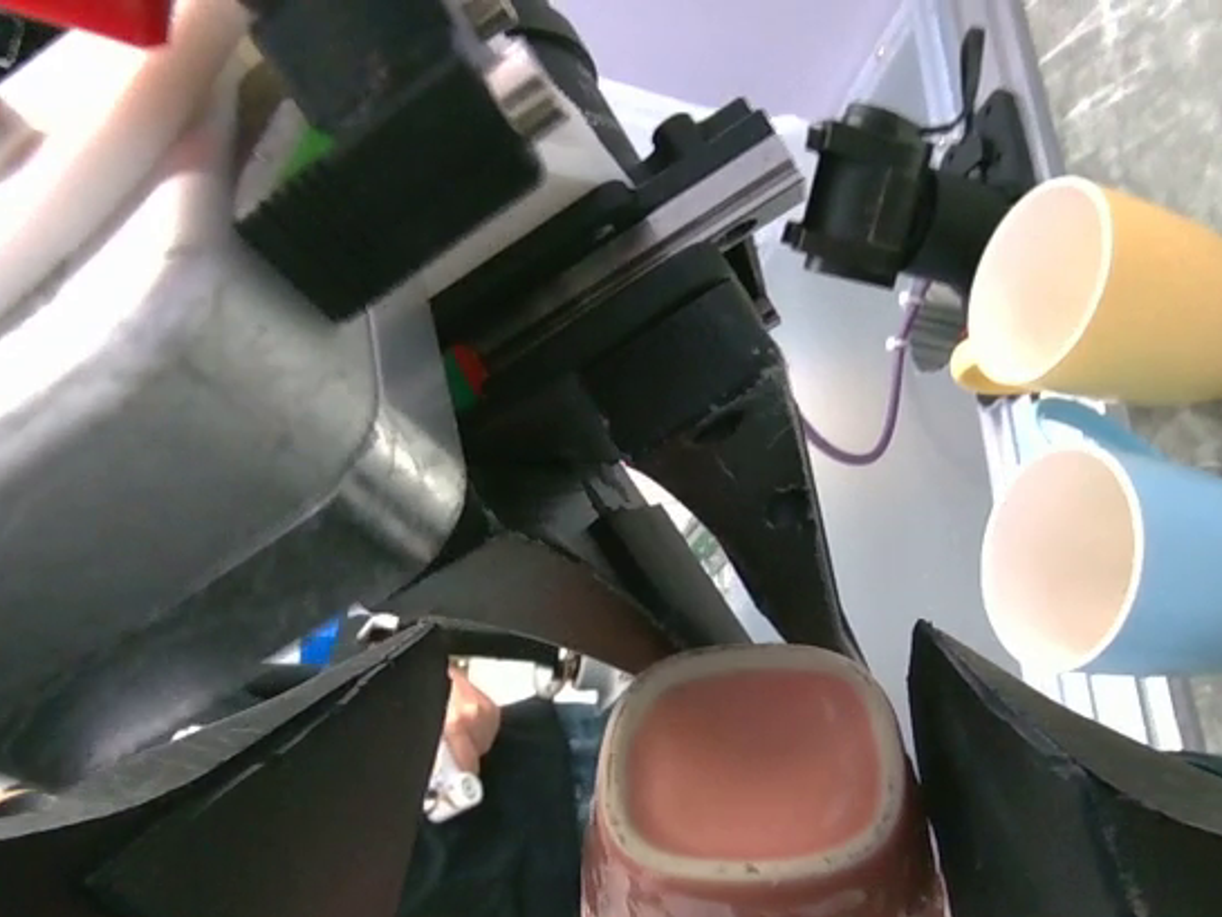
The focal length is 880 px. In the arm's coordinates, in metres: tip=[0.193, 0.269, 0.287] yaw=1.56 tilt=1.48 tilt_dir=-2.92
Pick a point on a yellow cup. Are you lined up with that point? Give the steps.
Yellow cup: pixel (1108, 297)
Where the gripper would land if lowered straight down: (673, 642)
Error right in the picture ≈ -0.048 m (measured parallel to the ground, though from here the point appears right of the landing spot)
Error up in the picture ≈ 0.164 m
Picture right, in the arm's axes = (cos(yaw), sin(yaw)) = (cos(1.56), sin(1.56)) = (0.011, 1.000)
Picture up, in the arm's axes = (-sin(yaw), cos(yaw)) = (-1.000, 0.011)
Move = error right · picture right + error up · picture up = -0.048 · (0.011, 1.000) + 0.164 · (-1.000, 0.011) = (-0.165, -0.046) m
Target = tip + move = (0.193, 0.269) + (-0.165, -0.046) = (0.028, 0.223) m
Length of the move = √((-0.165)² + (-0.046)²) = 0.171 m
Lined up (within 0.02 m)? 0.171 ≥ 0.02, so no
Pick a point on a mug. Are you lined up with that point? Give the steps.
Mug: pixel (1214, 570)
Where the gripper would land if lowered straight down: (673, 642)
Error right in the picture ≈ -0.059 m (measured parallel to the ground, though from here the point appears right of the landing spot)
Error up in the picture ≈ 0.066 m
Picture right, in the arm's axes = (cos(yaw), sin(yaw)) = (cos(1.56), sin(1.56)) = (0.011, 1.000)
Picture up, in the arm's axes = (-sin(yaw), cos(yaw)) = (-1.000, 0.011)
Move = error right · picture right + error up · picture up = -0.059 · (0.011, 1.000) + 0.066 · (-1.000, 0.011) = (-0.067, -0.058) m
Target = tip + move = (0.193, 0.269) + (-0.067, -0.058) = (0.126, 0.211) m
Length of the move = √((-0.067)² + (-0.058)²) = 0.089 m
Lined up (within 0.02 m)? 0.089 ≥ 0.02, so no
